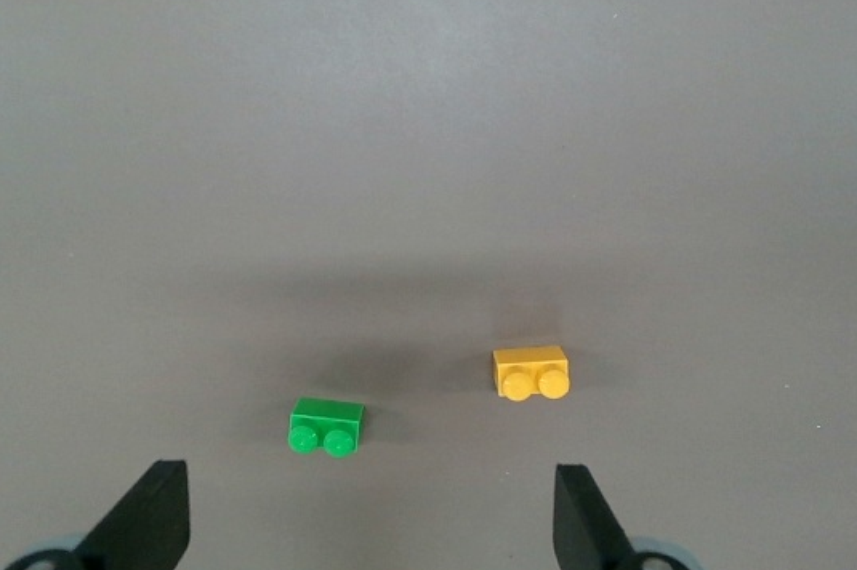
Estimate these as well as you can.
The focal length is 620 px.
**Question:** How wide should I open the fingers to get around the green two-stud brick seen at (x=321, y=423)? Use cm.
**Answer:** 4.3cm

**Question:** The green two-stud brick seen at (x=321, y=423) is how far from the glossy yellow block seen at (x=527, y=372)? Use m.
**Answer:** About 0.189m, straight-line.

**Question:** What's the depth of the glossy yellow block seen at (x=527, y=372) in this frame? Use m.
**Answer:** It's about 0.543m away.

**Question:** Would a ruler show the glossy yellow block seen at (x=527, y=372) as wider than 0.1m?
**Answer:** no

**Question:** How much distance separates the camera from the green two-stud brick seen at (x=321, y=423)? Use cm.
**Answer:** Its depth is about 55.5cm.

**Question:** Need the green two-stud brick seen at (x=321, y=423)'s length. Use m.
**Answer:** Roughly 0.063m.

